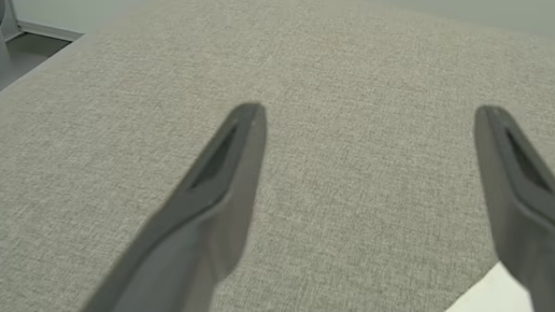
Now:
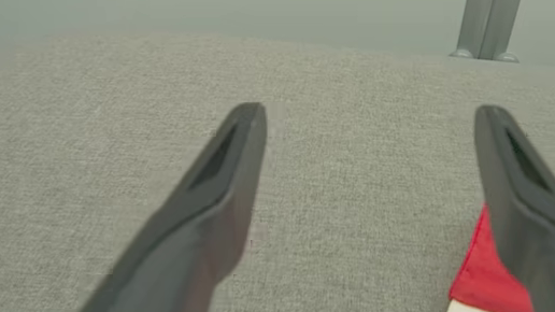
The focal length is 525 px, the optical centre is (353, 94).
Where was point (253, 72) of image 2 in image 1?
[405, 39]
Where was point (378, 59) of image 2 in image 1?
[524, 40]
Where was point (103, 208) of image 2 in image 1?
[284, 143]
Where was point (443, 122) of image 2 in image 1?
out of view
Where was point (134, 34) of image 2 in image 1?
out of view
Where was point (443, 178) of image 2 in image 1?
out of view
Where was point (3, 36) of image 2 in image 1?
out of view
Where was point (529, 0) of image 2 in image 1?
out of view
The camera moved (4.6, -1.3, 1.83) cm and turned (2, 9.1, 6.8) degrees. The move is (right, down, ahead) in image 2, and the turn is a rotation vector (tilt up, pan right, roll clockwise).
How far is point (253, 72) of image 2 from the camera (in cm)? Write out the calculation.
Match in image 1: (405, 39)
Lens distortion: small
With the camera's turn undone = (405, 39) rotated by (-2, -9.1, -6.8) degrees = (316, 57)
Shift in x = 316 - 253 = 63 px
Pixels from centre = 316 - 353 = -37 px
Depth = (focal length * move right - pixels from centre * move ahead) / shift = (525 * 4.6 - (-37) * 1.83) / 63 = (2415 - (-67.71)) / 63 = 2482.71 / 63 = 39.4 cm
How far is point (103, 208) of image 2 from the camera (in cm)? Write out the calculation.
Match in image 1: (284, 143)
Lens distortion: small
With the camera's turn undone = (284, 143) rotated by (-2, -9.1, -6.8) degrees = (204, 177)
Shift in x = 204 - 103 = 101 px
Pixels from centre = 204 - 353 = -149 px
Depth = (focal length * move right - pixels from centre * move ahead) / shift = (525 * 4.6 - (-149) * 1.83) / 101 = (2415 - (-272.67)) / 101 = 2687.67 / 101 = 26.6 cm
